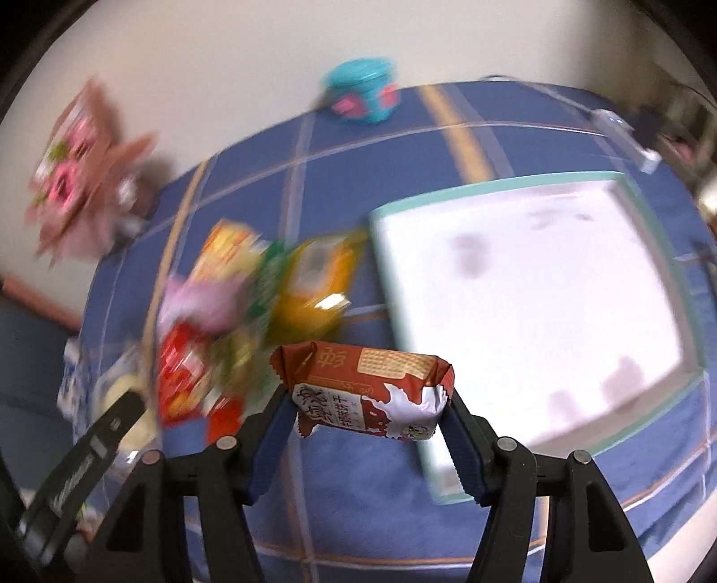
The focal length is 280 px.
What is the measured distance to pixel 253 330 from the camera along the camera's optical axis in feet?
0.636

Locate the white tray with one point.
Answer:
[381, 251]

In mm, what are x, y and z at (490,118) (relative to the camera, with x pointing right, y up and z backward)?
(168, 261, -268)

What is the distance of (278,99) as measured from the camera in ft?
1.128

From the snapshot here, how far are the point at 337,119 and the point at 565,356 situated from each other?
0.421 m

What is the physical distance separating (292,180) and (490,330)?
280 millimetres

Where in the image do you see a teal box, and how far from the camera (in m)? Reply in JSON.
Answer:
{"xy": [363, 101], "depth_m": 0.279}

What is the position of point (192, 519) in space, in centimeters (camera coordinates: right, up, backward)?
(-18.6, -22.1, -19.4)

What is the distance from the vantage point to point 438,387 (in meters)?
0.096

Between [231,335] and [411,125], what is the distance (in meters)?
0.326

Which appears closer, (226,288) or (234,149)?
(226,288)

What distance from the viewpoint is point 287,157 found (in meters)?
0.331

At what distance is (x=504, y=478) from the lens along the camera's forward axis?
5.9 centimetres

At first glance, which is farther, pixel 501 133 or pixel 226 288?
pixel 501 133

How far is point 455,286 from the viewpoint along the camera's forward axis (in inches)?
8.30

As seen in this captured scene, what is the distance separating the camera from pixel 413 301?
0.706 ft

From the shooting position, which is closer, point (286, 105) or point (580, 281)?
point (580, 281)

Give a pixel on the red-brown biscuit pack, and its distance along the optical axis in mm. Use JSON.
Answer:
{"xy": [365, 390], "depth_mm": 102}

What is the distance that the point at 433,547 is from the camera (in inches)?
5.74

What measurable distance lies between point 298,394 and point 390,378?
0.128 feet
